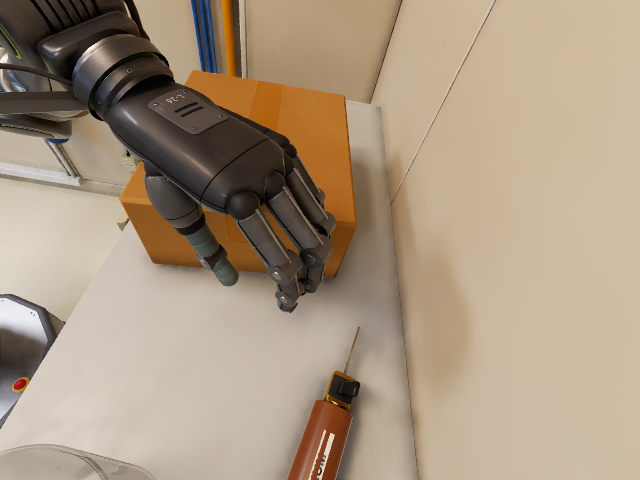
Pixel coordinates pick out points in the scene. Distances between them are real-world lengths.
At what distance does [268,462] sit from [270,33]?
941 mm

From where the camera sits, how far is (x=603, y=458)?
0.496 feet

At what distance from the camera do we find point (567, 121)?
20.4cm

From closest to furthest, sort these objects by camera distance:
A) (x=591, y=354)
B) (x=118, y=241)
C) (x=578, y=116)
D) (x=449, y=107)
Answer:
(x=591, y=354) < (x=578, y=116) < (x=449, y=107) < (x=118, y=241)

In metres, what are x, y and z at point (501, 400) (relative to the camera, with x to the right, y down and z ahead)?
(0.136, 0.121, 0.223)

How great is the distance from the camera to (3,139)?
158.6cm

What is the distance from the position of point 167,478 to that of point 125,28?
14.96 inches

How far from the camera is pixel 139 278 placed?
0.40 m

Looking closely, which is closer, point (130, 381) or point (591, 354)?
point (591, 354)

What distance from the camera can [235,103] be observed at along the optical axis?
0.45 m

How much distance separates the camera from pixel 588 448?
15.9 cm

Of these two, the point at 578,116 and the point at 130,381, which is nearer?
the point at 578,116

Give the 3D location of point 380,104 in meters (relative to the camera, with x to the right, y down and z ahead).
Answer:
(0.163, -0.365, 0.800)

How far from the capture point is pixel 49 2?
0.585ft

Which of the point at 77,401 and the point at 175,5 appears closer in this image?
the point at 77,401

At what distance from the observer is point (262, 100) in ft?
1.53

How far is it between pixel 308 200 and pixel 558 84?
0.20m

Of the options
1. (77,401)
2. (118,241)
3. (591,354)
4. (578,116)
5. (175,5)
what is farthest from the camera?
(175,5)

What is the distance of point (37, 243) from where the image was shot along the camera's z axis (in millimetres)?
1591

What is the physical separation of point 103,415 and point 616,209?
45.5cm

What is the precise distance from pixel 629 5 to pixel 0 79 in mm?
575

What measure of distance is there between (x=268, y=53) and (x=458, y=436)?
95.7cm

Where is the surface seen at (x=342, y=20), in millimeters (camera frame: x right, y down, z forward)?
(59, -572, 774)
